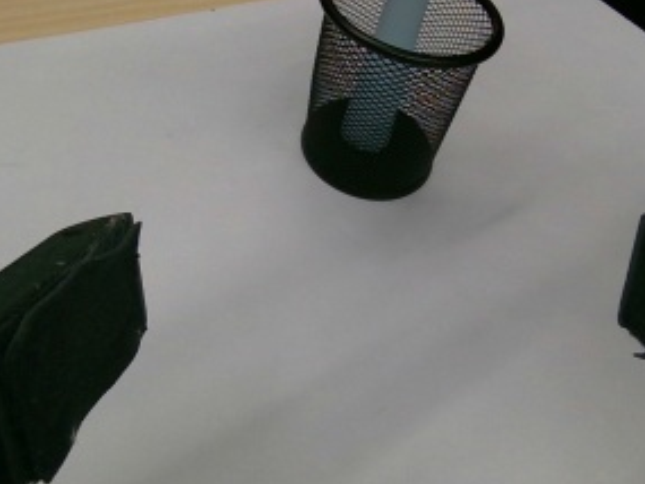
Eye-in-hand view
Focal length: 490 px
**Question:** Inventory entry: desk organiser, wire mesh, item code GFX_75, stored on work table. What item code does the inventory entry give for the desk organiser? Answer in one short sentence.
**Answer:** The item code is GFX_75.

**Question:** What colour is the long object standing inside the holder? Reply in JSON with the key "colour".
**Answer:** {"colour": "light blue"}

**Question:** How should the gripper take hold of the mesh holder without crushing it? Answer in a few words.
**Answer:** Gently, by the rim

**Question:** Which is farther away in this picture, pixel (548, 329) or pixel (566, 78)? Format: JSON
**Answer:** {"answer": "pixel (566, 78)"}

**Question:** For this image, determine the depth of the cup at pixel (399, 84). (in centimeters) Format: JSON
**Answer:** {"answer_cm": 21.9}

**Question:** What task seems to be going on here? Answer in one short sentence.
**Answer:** The gripper seems to be putting something into a mesh pen holder or taking it out.

